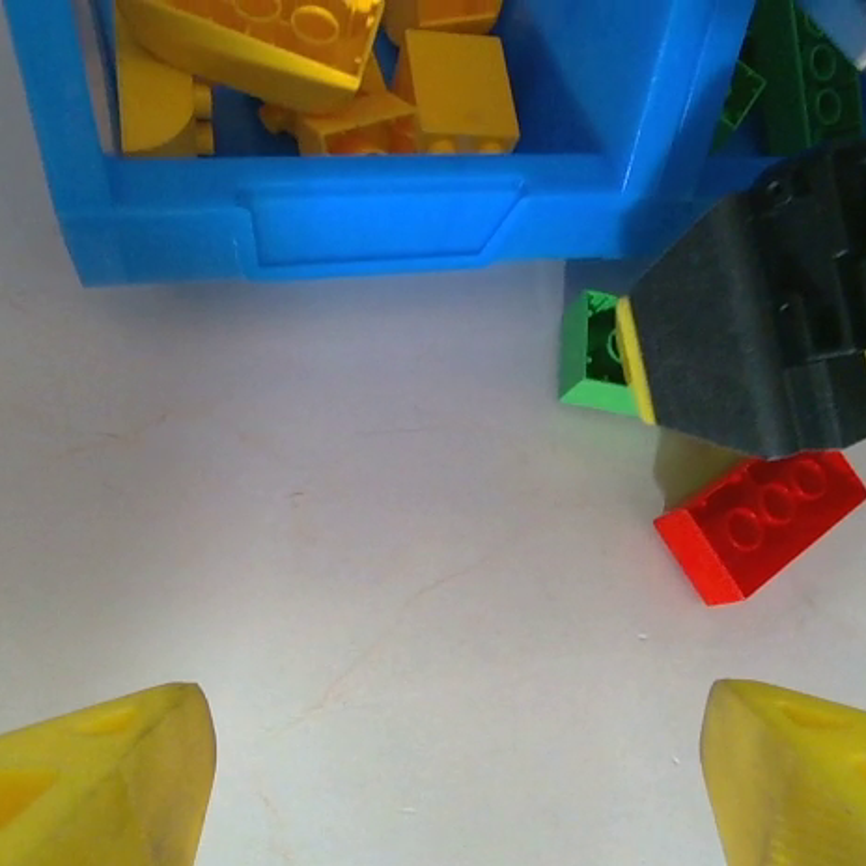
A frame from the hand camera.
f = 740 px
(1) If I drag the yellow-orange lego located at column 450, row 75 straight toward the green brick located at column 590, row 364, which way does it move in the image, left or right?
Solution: right
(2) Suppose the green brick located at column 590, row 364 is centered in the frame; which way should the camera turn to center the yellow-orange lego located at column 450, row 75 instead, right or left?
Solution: left
